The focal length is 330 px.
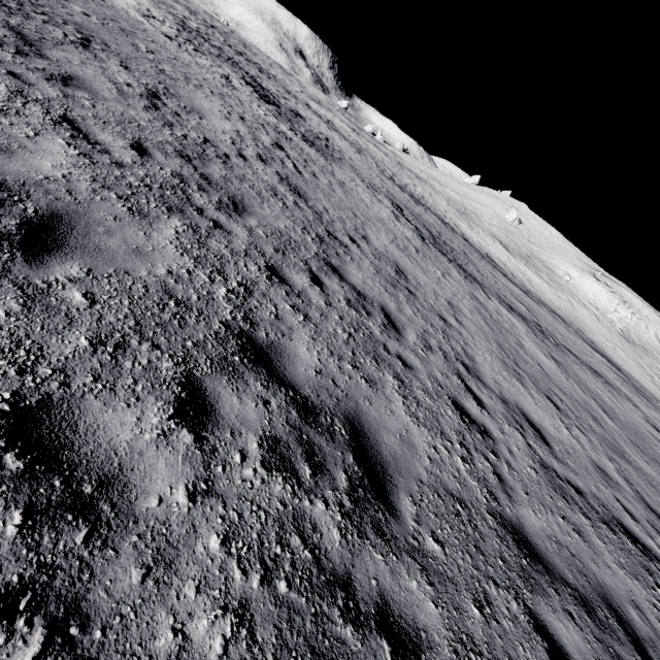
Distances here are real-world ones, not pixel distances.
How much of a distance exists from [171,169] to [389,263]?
259 inches

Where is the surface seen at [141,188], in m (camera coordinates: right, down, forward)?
(-2.98, -2.24, 5.22)

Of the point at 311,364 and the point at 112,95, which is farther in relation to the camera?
the point at 112,95

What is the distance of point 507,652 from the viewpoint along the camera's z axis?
9.30 ft

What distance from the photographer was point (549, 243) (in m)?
65.6

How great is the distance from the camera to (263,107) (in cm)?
1942

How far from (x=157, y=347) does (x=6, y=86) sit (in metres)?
5.61

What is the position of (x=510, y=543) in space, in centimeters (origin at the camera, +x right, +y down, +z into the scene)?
(220, 260, 400)

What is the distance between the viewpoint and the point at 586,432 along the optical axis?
9.57 m

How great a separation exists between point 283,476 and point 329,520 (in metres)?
0.53

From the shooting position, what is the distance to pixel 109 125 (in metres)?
6.24

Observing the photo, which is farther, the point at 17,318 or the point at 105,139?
the point at 105,139

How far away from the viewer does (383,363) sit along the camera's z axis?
557 centimetres

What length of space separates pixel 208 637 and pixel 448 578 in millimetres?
2250

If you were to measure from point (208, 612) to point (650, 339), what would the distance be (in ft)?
212

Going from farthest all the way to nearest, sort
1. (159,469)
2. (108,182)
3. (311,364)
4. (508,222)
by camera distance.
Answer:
1. (508,222)
2. (108,182)
3. (311,364)
4. (159,469)

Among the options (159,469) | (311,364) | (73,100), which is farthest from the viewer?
(73,100)

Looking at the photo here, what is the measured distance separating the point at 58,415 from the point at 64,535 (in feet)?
2.56

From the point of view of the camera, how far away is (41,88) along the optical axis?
5762 mm

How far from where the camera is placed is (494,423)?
21.0ft

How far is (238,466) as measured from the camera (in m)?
2.67

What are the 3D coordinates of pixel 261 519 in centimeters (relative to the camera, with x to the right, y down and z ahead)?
(-51, 141, 245)

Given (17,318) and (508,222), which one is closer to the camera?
(17,318)
